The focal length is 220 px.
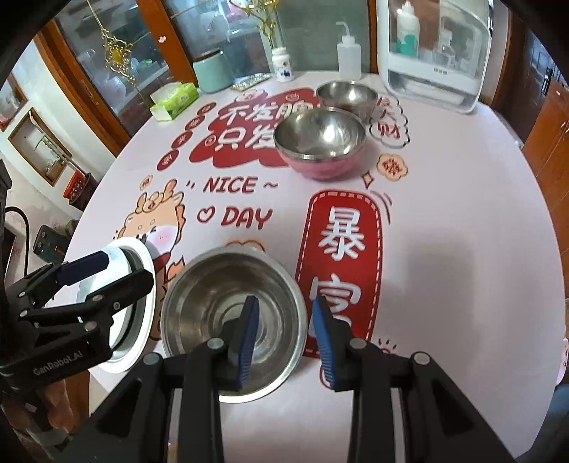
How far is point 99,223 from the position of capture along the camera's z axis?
1.217 ft

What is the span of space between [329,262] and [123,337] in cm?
29.2

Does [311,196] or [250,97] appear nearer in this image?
[311,196]

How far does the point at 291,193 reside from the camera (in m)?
0.29

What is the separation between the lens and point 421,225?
0.780 ft

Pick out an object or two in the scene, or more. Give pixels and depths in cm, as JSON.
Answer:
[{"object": "plain white plate", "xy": [137, 249], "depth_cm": 28.2}, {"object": "smaller steel bowl", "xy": [347, 94], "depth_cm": 32.3}, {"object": "large steel bowl", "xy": [213, 292], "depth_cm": 22.9}, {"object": "pink-sided steel bowl", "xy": [320, 139], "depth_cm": 27.9}]

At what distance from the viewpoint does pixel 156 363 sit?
6.5cm

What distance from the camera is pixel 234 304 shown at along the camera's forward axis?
23.6cm

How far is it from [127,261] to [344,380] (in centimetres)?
31.4

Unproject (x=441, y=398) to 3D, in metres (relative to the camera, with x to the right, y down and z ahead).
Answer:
(0.053, 0.052, 0.045)

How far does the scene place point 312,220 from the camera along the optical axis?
0.27 m

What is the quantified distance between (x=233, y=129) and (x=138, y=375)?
44.4 centimetres

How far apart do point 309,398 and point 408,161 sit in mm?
347

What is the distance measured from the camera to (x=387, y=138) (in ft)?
1.02

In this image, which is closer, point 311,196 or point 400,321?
point 400,321

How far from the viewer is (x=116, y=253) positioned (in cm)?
27.2

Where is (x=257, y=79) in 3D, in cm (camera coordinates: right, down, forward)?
(-8.2, -48.6, 49.8)

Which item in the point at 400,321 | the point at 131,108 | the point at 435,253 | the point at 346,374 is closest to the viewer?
the point at 346,374
